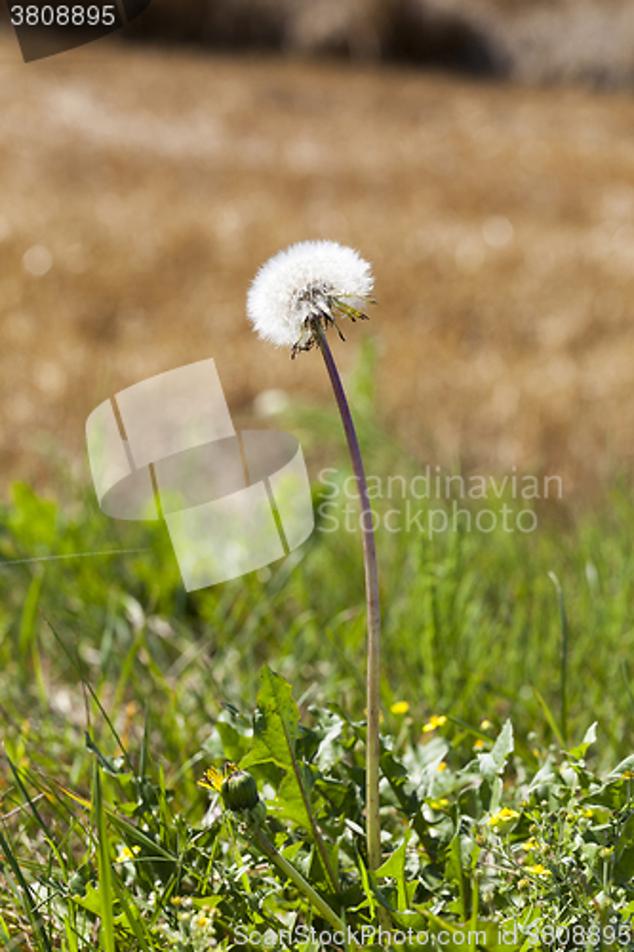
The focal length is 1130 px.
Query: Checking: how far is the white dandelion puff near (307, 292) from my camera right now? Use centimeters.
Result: 38.1 centimeters
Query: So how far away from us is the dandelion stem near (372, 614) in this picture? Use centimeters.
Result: 39.1 centimeters
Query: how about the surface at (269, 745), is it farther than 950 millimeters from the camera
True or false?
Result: false
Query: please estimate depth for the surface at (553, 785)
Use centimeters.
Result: 44.7 centimeters
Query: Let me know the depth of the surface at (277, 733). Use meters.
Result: 0.420 meters
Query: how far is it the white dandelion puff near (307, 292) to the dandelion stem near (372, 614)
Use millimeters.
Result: 112 millimeters
